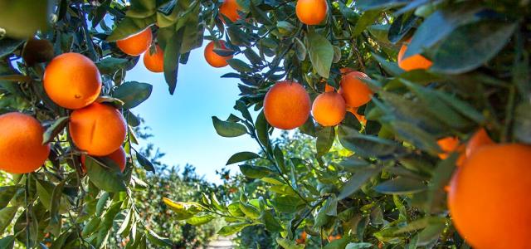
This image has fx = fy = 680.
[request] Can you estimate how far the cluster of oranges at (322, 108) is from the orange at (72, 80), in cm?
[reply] 43.7
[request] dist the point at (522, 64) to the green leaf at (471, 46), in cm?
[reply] 4.6
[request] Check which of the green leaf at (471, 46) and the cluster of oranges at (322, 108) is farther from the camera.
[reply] cluster of oranges
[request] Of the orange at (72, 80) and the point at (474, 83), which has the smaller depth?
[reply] point at (474, 83)
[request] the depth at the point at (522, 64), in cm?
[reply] 59.5
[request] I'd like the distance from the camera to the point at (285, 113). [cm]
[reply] 108.7
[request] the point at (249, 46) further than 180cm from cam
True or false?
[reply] False
